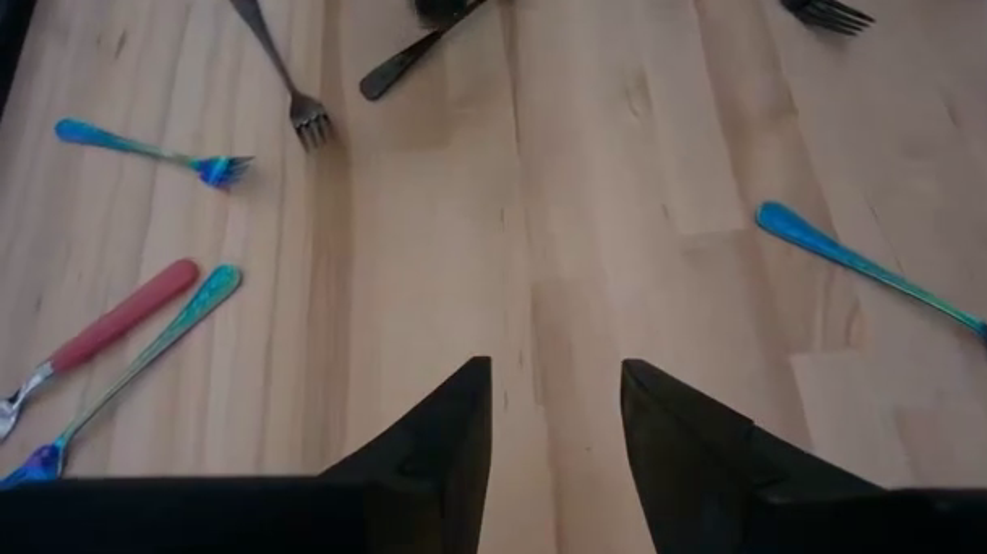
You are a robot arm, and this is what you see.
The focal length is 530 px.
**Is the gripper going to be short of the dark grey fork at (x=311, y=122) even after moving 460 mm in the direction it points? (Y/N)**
N.

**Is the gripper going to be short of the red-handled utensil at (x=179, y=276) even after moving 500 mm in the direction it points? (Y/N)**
N.

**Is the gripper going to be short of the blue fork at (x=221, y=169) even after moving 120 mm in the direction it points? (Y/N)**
Y.

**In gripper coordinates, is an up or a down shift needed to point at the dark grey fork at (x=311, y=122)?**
up

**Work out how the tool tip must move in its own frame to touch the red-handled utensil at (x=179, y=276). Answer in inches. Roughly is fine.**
left by 9, then down by 2, then forward by 9

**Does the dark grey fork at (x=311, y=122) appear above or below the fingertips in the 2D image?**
Above.

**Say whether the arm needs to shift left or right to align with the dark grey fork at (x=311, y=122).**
left

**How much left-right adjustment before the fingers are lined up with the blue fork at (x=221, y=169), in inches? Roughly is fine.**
left by 9

